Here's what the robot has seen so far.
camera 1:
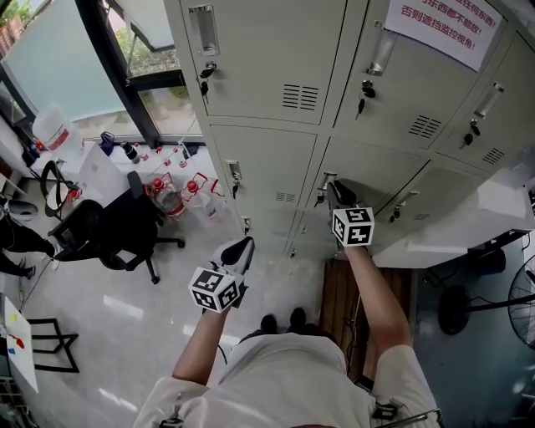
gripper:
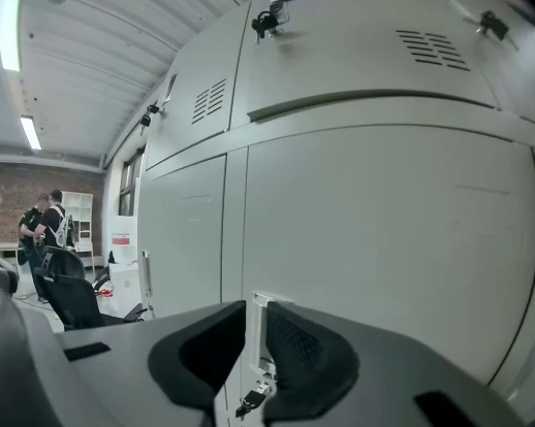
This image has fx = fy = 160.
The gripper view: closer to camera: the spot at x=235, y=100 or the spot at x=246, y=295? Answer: the spot at x=246, y=295
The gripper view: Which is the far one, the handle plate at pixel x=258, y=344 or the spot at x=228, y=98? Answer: the spot at x=228, y=98
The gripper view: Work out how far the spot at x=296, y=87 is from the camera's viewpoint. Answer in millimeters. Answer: about 133 mm
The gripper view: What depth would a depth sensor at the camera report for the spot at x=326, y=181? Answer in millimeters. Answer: about 120 mm
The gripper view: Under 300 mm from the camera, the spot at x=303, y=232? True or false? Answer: true
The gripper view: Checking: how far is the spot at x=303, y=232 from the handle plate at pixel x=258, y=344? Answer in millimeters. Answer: about 133 mm
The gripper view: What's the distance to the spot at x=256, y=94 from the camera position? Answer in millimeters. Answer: about 154 mm
